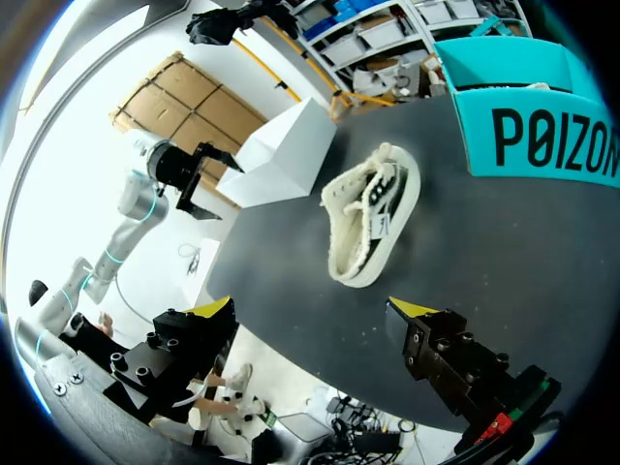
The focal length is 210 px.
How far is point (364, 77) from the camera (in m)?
1.91
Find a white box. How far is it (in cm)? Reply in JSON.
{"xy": [281, 159], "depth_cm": 46.1}
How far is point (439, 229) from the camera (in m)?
0.26
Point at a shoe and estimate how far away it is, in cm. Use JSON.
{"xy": [369, 202], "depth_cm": 26.4}
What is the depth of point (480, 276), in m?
0.19
